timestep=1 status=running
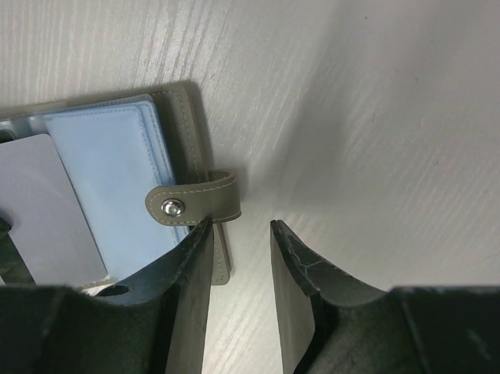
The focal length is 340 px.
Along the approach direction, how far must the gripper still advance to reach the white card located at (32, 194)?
16 mm
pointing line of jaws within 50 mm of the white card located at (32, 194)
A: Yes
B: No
B
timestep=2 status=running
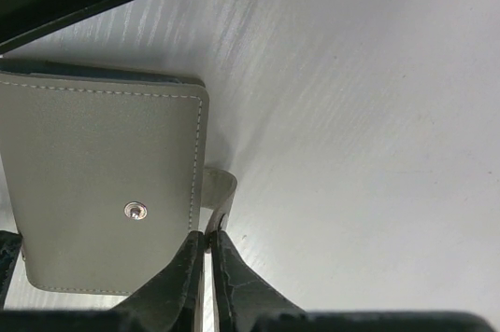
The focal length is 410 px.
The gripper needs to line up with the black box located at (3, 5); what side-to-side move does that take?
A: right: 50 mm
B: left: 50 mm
B
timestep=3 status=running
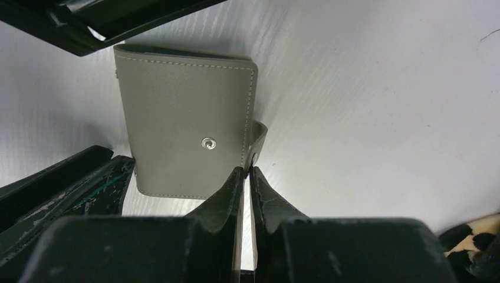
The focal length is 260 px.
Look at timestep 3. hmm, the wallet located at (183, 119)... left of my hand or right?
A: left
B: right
A
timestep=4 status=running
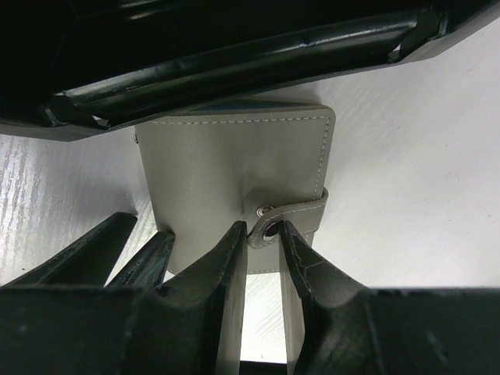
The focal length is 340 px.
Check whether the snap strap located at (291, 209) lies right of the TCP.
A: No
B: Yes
B
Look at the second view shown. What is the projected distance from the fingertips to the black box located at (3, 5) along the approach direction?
17 mm
